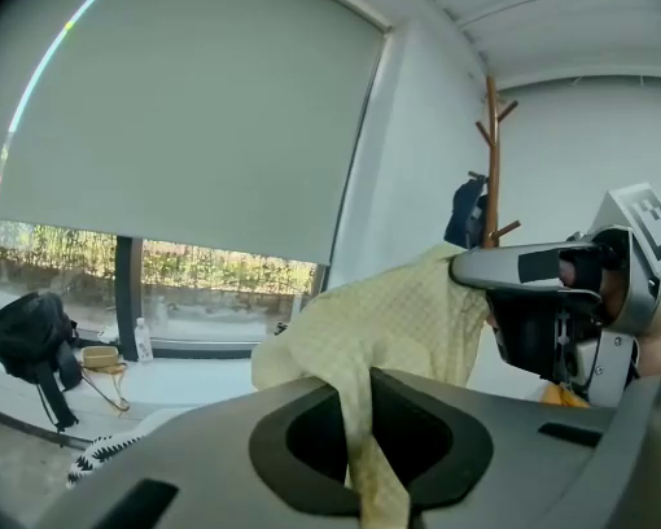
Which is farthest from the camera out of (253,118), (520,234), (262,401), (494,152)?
(520,234)

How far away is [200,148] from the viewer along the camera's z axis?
24.68 inches

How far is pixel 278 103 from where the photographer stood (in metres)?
0.715

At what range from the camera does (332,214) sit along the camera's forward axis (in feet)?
3.063

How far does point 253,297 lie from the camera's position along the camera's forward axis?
3.434ft

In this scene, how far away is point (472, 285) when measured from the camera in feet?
0.378

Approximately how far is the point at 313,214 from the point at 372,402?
859 millimetres

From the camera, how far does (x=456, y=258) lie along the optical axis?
0.121m

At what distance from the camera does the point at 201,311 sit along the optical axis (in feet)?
3.088

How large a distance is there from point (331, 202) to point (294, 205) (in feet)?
0.590

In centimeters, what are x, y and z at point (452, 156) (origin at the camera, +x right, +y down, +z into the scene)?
(73.3, -68.3, 98.7)

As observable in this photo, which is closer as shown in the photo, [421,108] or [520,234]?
[421,108]

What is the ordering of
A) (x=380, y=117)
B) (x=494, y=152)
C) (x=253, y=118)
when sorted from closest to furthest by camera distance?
(x=494, y=152) → (x=253, y=118) → (x=380, y=117)

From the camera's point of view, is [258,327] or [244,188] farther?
[258,327]

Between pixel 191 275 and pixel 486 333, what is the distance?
1.798 metres

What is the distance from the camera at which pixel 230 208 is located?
0.722 meters

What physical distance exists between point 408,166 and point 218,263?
1.045 metres

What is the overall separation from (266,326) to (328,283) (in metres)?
0.454

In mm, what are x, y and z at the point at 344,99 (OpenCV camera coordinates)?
(45, -849, 844)

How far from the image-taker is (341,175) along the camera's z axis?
0.922 meters

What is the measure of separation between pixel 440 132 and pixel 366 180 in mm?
603

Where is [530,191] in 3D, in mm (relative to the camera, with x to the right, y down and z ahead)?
(1328, -523, 889)

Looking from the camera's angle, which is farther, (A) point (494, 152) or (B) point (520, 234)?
(B) point (520, 234)
